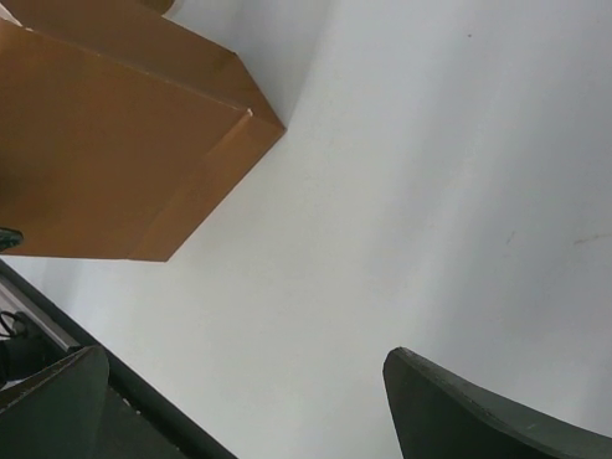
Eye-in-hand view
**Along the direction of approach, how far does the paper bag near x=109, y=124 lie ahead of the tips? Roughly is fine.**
238 millimeters

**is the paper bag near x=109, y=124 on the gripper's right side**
no

